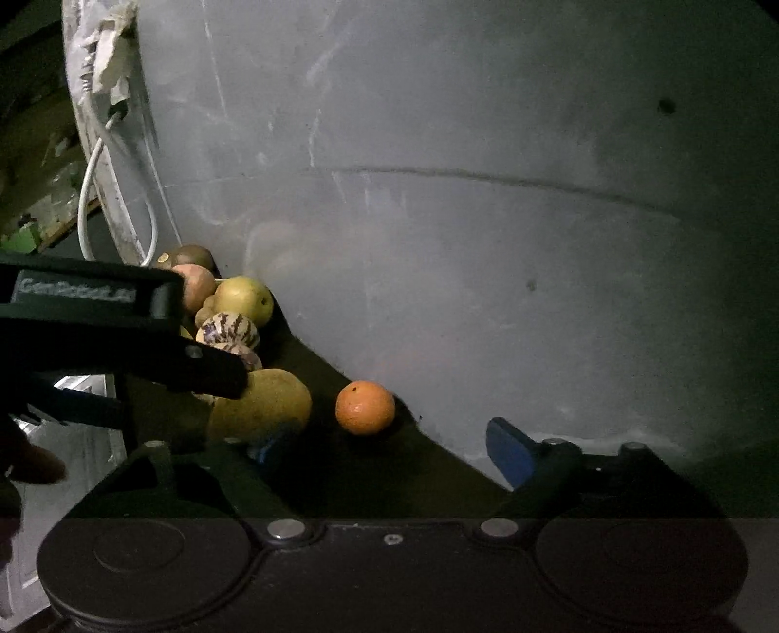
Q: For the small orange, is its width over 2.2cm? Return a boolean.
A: True
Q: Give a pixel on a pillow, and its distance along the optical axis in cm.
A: I don't see the pillow anywhere in the frame.
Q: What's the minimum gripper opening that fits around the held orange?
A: I don't see the held orange anywhere in the frame.
